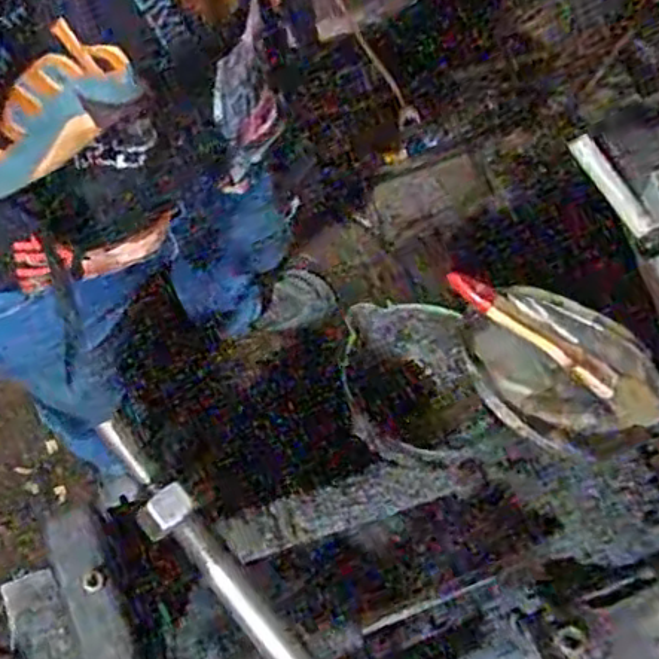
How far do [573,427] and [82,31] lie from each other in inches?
17.75

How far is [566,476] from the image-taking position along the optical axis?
0.628 metres

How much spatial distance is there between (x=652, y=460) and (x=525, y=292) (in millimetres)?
148

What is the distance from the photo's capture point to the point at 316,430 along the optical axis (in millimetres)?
679

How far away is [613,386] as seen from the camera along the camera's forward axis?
2.054 ft

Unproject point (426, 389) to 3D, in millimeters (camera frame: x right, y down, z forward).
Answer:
(73, 48, 669)

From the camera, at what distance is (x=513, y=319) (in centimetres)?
63.5

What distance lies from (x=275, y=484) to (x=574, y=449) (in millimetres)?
228

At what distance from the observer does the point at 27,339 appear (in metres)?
0.559

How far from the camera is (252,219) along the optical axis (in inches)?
25.63

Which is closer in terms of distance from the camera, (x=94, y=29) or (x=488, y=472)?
(x=94, y=29)

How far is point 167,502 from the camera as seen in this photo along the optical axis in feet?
1.195

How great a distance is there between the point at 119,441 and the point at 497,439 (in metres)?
0.356

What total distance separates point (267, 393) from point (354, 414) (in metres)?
0.074

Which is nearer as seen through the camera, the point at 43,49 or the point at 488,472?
the point at 43,49

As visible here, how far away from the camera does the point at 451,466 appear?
0.662 m

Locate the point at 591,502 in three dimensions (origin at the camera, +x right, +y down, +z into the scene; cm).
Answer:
(18.5, 12.5, 61.8)

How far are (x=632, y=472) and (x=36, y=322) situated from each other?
0.432m

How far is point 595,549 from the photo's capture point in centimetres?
61.8

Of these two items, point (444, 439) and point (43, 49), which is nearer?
point (43, 49)

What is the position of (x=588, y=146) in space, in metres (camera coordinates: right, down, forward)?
(0.231, -0.166, 0.791)
